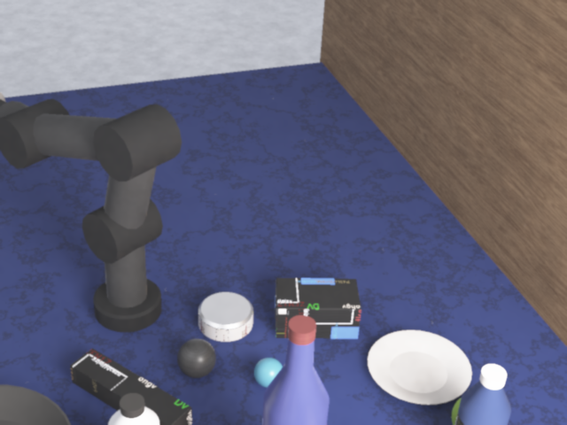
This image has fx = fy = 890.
From the lens, the plate at pixel (419, 367) is about 1.34m away.
Looking through the camera, the ball at pixel (196, 358) is about 1.27m away.
Looking through the camera, the point at (74, 381) is about 1.28m away.
Of the box at pixel (319, 304) and the point at (309, 246), the one nearer the lens is the box at pixel (319, 304).
Measured from the camera, the point at (142, 404) is 1.08m away.
